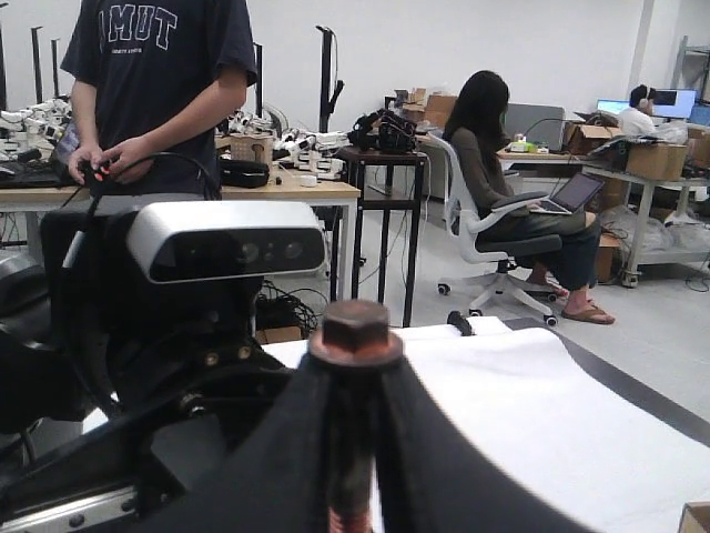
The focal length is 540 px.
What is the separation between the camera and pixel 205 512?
0.205ft

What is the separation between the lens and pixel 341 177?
208.9cm

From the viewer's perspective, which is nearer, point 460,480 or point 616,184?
point 460,480

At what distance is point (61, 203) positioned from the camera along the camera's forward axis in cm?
152.3

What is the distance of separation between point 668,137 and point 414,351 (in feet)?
11.021

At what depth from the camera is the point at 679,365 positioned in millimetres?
2395

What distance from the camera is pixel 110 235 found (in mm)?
220

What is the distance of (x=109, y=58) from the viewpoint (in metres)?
1.279

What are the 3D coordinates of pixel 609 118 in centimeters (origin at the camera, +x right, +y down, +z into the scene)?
(171.2, -83.1, 367.0)

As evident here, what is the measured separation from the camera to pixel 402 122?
7.182 feet

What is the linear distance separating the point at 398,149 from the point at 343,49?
2422 millimetres

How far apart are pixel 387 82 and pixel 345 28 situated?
54.6 centimetres

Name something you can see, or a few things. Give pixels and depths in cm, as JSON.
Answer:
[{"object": "copper bolt", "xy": [356, 333], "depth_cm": 10.2}]

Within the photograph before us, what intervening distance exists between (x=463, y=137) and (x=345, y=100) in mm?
1958

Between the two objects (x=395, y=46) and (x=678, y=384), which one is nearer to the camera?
(x=678, y=384)

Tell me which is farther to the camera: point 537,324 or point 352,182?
point 352,182

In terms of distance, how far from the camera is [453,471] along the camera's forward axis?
0.240 feet

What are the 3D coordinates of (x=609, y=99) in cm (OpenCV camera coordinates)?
(237.8, -133.0, 509.9)
